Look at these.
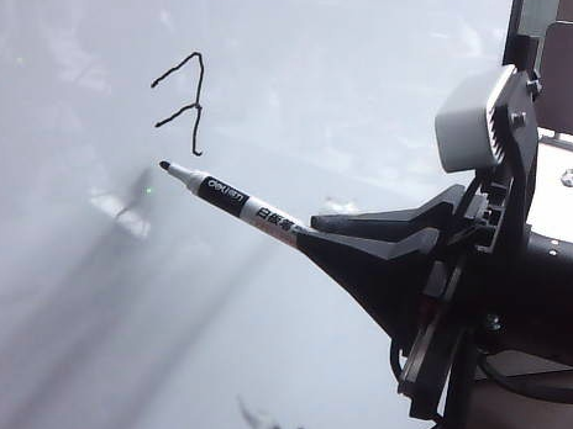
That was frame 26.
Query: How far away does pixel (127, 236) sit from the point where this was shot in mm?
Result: ~342 millimeters
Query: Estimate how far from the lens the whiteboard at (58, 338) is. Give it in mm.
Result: ~336 millimeters
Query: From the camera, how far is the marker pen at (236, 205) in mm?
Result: ~313 millimeters
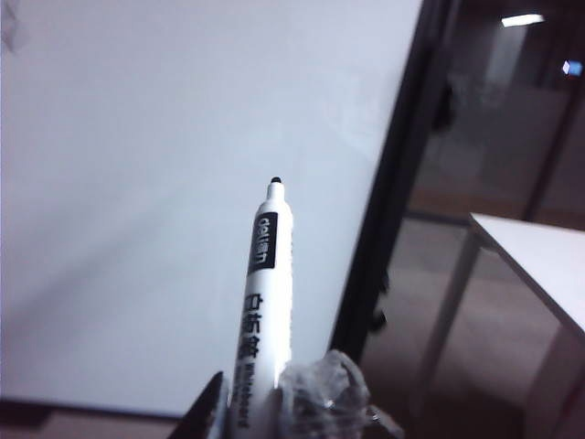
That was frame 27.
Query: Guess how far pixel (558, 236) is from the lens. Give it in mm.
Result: ~1165 millimeters
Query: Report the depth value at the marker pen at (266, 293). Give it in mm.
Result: ~117 millimeters
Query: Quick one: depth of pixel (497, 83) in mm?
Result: ~2759 millimeters
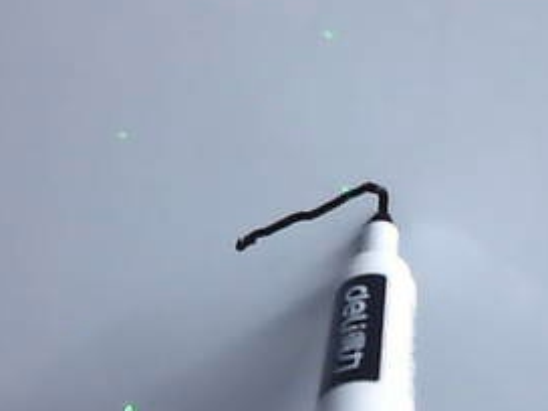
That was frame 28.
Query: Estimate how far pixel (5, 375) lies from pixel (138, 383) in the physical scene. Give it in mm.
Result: ~32 millimeters
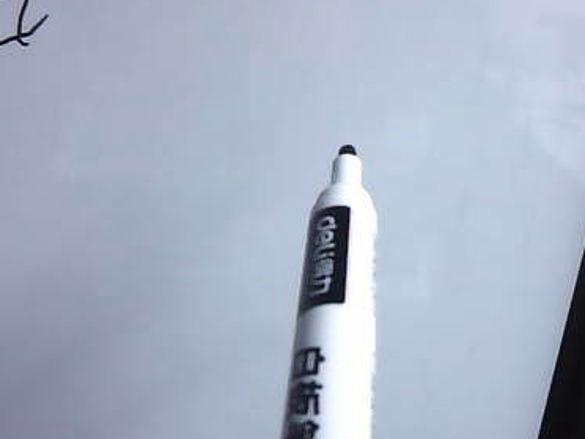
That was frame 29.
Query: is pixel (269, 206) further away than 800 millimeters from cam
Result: no
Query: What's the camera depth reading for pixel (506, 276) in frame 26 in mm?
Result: ~239 millimeters
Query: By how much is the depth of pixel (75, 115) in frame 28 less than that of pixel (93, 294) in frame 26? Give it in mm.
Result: 133 millimeters
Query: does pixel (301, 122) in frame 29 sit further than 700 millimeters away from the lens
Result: no
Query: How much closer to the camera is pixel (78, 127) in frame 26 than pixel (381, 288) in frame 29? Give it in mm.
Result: 131 millimeters
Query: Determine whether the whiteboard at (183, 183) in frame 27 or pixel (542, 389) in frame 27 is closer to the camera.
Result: the whiteboard at (183, 183) in frame 27
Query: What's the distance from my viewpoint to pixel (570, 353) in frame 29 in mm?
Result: ~426 millimeters
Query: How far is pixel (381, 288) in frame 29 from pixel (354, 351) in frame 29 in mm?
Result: ~322 millimeters
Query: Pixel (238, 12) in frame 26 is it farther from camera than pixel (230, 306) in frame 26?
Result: no
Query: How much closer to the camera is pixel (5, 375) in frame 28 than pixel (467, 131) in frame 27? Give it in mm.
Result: 2655 millimeters
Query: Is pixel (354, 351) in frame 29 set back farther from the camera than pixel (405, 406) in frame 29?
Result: no
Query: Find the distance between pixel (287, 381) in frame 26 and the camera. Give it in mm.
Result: ~481 millimeters
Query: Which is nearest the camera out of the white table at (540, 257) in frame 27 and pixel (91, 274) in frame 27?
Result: pixel (91, 274) in frame 27
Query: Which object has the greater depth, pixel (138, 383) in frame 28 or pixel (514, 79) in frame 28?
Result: pixel (138, 383) in frame 28
